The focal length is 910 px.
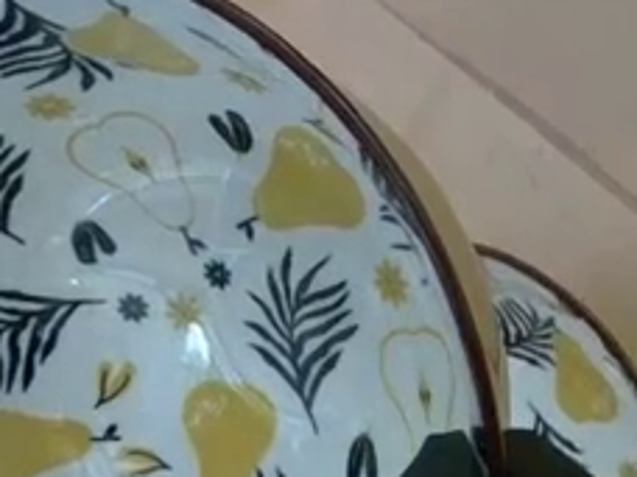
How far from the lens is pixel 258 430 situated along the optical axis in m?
0.16

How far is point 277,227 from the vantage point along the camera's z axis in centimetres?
14.7

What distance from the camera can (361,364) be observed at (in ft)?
0.47

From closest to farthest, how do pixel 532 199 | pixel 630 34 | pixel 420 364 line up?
pixel 420 364, pixel 630 34, pixel 532 199

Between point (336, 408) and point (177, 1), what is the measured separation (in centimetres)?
6.8

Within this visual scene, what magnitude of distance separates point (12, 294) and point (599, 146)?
0.15 metres

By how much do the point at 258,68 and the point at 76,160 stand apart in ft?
0.14

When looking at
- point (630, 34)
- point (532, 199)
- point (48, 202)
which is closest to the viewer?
point (48, 202)

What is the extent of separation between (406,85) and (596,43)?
2.64 inches

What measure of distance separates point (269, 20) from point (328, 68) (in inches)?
1.42

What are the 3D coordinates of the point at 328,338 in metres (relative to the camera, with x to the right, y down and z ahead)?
(0.002, 0.017, 0.148)

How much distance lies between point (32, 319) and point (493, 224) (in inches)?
5.38

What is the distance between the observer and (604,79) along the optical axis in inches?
9.03

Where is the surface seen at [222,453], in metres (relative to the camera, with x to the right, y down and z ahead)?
(-0.017, 0.039, 0.165)

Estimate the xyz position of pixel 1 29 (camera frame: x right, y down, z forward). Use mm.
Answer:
(-46, -31, 143)

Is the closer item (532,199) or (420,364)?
(420,364)

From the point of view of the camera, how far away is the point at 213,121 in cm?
14.3

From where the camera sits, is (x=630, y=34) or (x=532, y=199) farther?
(x=532, y=199)

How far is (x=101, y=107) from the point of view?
14.9cm

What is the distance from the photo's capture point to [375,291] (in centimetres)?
13.9

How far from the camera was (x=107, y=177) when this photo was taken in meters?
0.16

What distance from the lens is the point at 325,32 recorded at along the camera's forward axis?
1.014 ft
